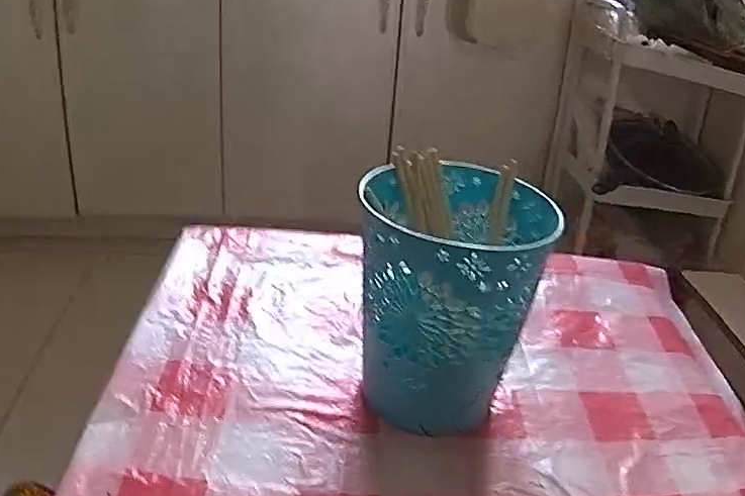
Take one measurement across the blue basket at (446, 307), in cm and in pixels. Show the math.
Real size ≈ 19.2 cm
Opposite edges: (460, 163), (467, 429)
Size in pixels = √((467 − 460)² + (429 − 163)²) = 266 px
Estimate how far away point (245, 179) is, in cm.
139.5
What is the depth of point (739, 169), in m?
1.051
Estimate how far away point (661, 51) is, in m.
0.894
